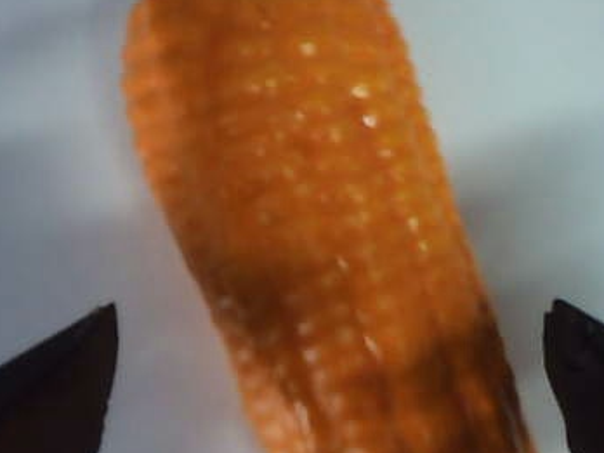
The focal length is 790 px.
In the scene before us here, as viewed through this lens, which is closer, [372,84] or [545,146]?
[372,84]

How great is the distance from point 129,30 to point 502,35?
0.091 m

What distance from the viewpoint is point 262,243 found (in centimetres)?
11.9

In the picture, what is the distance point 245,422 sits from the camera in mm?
172

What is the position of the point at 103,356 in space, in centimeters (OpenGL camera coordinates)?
(-3.1, -2.0, -12.5)

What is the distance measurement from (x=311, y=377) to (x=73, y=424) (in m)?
0.034

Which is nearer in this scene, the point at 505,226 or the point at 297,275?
the point at 297,275

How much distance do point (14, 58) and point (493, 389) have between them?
0.391 ft

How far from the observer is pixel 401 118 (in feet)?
0.411

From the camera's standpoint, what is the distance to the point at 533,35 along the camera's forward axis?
0.592 ft

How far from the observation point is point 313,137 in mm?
118

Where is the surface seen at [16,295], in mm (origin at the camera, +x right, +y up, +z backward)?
(-59, -14, -168)

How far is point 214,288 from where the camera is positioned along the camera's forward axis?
4.96 inches

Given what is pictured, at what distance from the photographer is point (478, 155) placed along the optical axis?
17.7 cm

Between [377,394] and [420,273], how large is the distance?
19 mm

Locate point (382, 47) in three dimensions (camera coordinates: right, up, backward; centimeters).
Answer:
(1.3, 2.9, -12.7)

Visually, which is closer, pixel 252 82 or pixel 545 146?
pixel 252 82

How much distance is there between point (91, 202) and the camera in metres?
0.170

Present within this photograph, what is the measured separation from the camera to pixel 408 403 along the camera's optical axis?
0.118 metres

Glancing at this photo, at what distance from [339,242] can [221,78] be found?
30mm

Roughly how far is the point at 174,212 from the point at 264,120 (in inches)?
0.93
